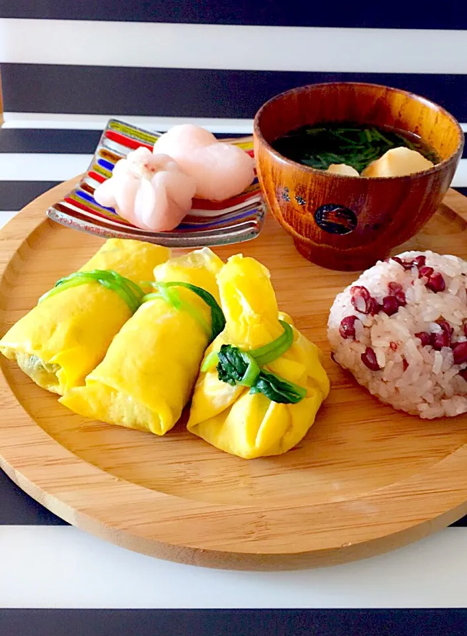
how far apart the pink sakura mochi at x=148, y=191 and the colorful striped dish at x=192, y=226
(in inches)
about 1.4 inches
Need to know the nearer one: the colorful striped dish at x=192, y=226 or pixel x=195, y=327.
pixel x=195, y=327
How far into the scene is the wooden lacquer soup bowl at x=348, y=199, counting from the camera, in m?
about 0.530 metres
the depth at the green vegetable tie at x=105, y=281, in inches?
about 20.6 inches
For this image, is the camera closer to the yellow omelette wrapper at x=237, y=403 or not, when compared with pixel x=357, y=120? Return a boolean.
true
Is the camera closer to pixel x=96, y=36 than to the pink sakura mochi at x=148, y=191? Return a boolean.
false
